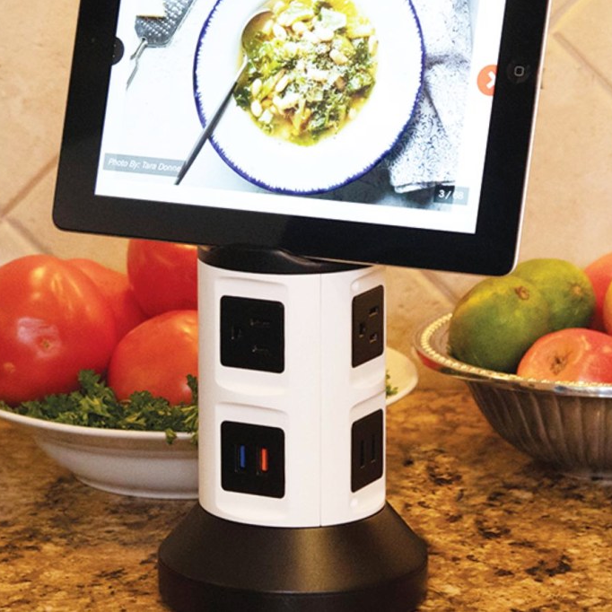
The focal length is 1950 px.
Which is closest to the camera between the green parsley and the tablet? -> tablet
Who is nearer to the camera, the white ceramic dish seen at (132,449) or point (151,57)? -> point (151,57)
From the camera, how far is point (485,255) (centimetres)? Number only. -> 90.8
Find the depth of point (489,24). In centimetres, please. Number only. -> 91.9
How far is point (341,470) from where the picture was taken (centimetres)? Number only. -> 96.4
